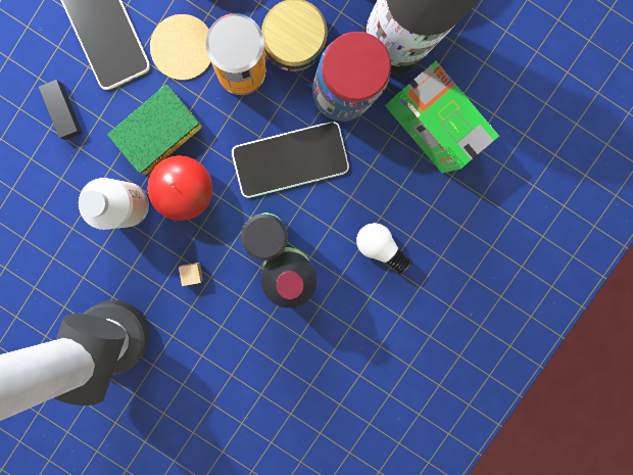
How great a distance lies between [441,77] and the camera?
64.2cm

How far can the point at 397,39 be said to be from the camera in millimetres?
587

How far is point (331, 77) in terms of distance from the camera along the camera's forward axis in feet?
1.912

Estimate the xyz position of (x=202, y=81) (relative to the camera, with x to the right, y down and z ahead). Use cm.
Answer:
(-15.5, -21.2, 69.0)

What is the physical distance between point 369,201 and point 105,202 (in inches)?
13.61

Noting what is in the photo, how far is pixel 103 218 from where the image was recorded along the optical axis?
0.577 meters

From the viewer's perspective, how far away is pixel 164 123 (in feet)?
2.160

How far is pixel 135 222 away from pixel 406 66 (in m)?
0.406

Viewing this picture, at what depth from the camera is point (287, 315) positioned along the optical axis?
0.717m

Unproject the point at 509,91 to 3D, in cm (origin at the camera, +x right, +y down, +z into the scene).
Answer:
(25.8, -19.6, 72.5)

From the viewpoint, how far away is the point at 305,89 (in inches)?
27.66

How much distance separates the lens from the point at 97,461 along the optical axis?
70.6 centimetres

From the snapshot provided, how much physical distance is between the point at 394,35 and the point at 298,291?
0.991ft

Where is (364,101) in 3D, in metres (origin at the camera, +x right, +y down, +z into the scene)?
(0.055, -0.156, 0.604)

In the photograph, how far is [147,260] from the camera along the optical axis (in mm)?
697

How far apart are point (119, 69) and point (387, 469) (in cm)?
66.3

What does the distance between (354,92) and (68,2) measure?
1.347ft

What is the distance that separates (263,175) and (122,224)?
0.199 m
